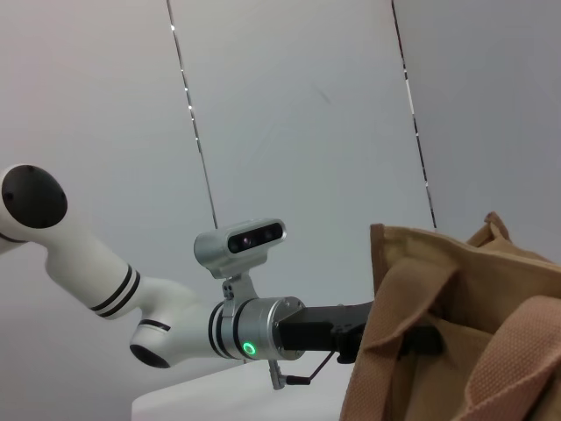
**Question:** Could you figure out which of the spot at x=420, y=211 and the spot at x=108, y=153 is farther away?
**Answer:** spot at x=420, y=211

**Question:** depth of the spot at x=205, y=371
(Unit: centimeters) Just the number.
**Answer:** 90.9

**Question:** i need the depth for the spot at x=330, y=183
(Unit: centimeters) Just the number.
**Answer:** 97.1

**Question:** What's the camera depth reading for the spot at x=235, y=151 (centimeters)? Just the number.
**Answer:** 92.2

